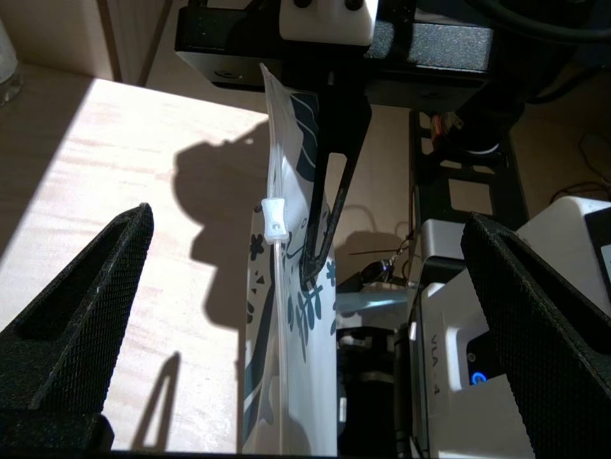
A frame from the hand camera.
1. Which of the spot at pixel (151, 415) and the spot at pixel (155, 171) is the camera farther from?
Looks like the spot at pixel (155, 171).
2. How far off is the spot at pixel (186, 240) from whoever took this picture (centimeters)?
30.0 centimeters.
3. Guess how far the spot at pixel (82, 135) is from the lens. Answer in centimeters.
32.3 centimeters from the camera.
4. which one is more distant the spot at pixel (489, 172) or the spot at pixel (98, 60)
It would be the spot at pixel (489, 172).
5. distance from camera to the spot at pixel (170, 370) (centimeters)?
Depth: 25.3 centimeters.
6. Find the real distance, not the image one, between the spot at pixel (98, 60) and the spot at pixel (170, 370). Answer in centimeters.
Close to 26.6 centimeters.
